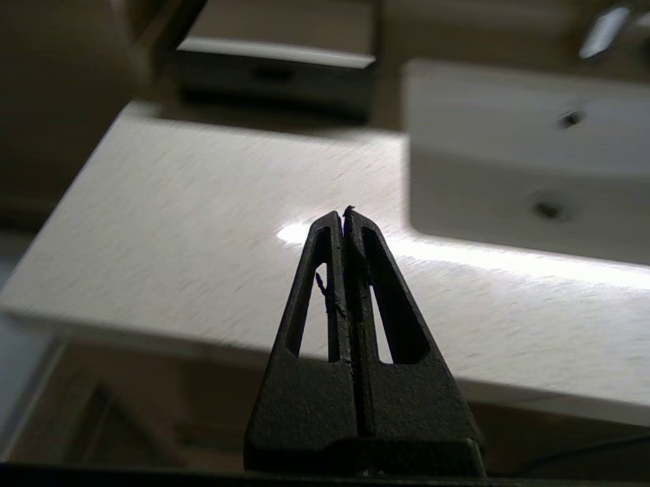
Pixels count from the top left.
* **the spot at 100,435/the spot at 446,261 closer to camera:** The spot at 446,261.
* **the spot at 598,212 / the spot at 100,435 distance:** 775mm.
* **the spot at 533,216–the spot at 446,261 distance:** 299mm.
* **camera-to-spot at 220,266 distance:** 362mm.
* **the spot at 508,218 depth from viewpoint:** 608mm.
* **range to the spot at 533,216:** 614mm.
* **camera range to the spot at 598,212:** 623mm.
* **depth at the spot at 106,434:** 629mm.
